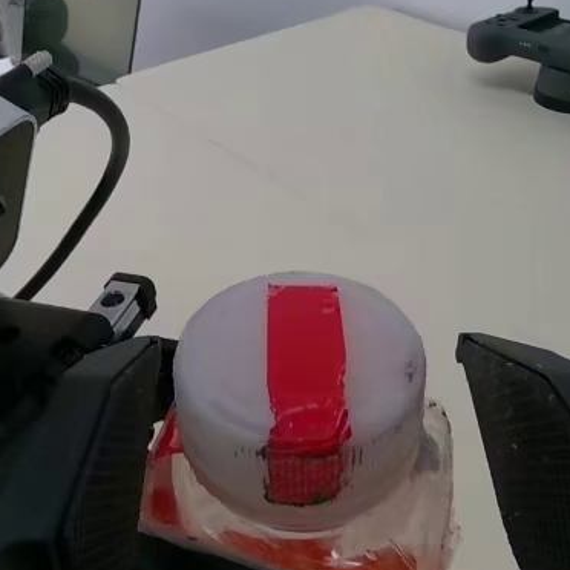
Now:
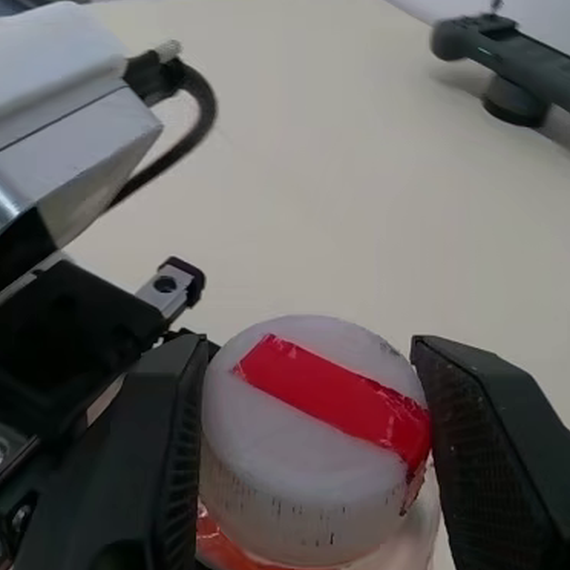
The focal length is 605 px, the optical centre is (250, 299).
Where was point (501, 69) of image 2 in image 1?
[547, 59]
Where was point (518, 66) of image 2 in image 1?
[565, 53]
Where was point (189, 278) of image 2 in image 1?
moved
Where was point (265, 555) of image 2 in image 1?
moved
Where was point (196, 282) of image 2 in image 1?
moved
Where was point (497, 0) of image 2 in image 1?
out of view
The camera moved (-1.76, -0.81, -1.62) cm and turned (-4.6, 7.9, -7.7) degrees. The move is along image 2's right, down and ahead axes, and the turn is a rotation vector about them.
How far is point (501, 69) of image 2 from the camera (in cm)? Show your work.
In image 1: (547, 59)
Lens distortion: small
Without the rotation = (547, 59) rotated by (4.6, -7.9, 7.7) degrees = (488, 53)
Parallax in y = 53 − 69 = -16 px
Pixels from centre = 53 − 299 = -246 px
Depth = (focal length × move down − pixels from centre × move ahead) ÷ parallax = (605 × (-0.81) − (-246) × (-1.62)) ÷ (-16) = (-490.05 − 398.52) ÷ (-16) = -888.57 ÷ (-16) = 55.5 cm
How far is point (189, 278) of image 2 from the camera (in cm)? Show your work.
In image 1: it moved, so can't triangulate
Depth ≈ 16.5 cm
